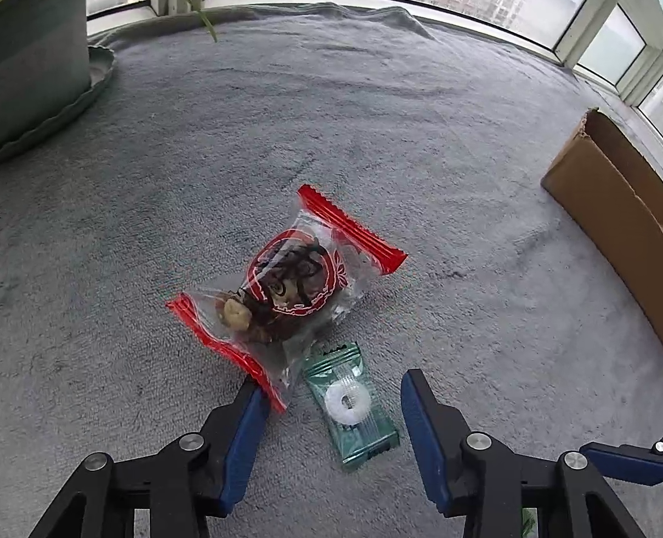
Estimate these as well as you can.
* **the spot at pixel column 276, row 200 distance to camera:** 16.8 centimetres
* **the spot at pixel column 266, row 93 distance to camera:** 21.6 centimetres
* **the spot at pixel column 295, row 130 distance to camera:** 20.0 centimetres
